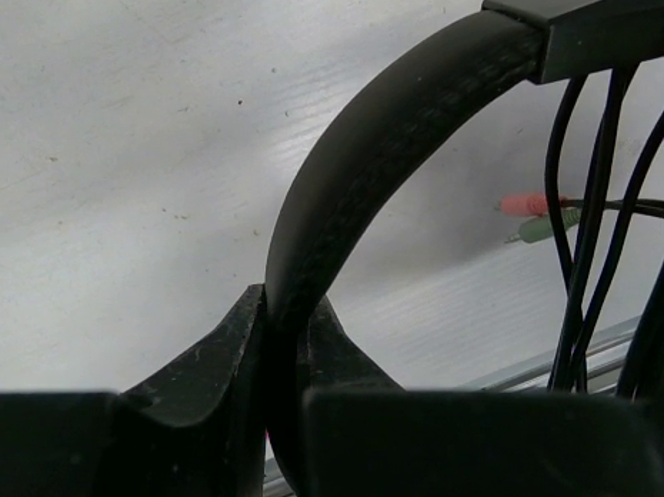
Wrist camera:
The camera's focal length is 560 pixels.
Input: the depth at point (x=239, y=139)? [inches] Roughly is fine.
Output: Roughly 9in.
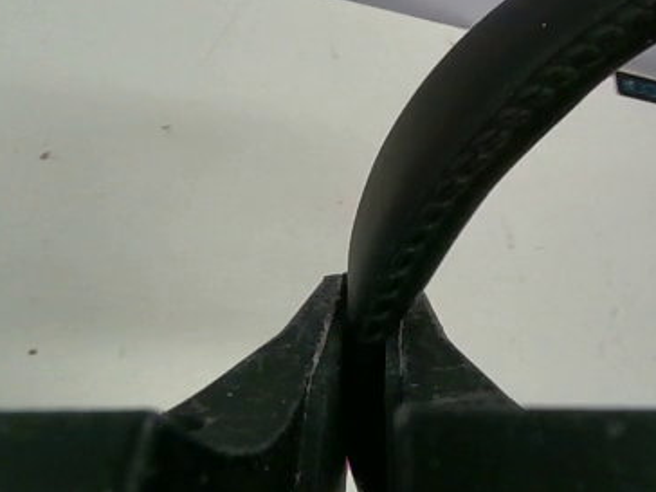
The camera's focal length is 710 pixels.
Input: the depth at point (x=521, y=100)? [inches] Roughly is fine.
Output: Roughly 3in.
